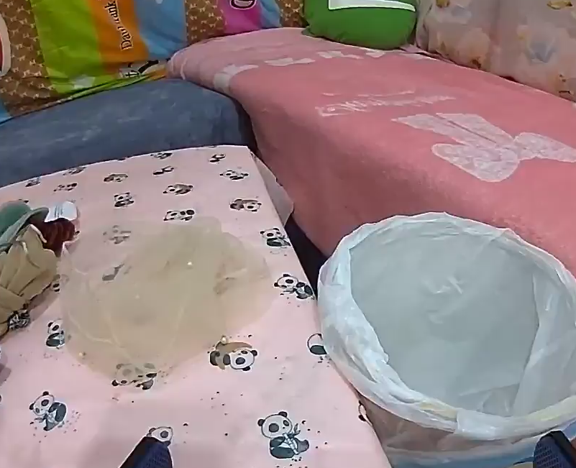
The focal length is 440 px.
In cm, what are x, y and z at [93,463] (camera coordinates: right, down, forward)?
(-13.2, 13.9, 24.1)

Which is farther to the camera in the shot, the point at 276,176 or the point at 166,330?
the point at 276,176

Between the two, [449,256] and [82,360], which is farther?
[449,256]

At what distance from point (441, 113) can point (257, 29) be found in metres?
0.810

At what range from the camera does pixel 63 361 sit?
0.316 m

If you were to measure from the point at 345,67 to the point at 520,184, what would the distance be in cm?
58.8

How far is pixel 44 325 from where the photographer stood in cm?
35.3

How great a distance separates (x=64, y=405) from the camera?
28.1cm

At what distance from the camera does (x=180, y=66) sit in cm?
115.9

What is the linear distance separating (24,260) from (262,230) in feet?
0.789

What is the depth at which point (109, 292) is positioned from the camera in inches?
15.23

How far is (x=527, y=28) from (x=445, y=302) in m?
0.884

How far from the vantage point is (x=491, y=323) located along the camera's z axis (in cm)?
45.7

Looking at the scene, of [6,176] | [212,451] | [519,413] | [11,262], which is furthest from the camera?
[6,176]

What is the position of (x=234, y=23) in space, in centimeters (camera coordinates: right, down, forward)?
(-17.5, -63.5, 123.0)

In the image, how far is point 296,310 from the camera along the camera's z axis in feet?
1.175

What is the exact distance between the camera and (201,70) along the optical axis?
106.9 cm

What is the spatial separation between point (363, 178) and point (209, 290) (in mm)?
308

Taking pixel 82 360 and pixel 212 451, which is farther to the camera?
pixel 82 360

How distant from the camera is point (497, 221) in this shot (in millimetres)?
437

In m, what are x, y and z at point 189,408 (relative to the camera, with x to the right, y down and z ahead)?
(-0.069, 0.114, 0.280)

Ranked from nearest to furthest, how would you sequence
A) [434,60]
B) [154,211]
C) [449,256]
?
[449,256] < [154,211] < [434,60]

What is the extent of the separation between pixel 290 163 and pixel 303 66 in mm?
318
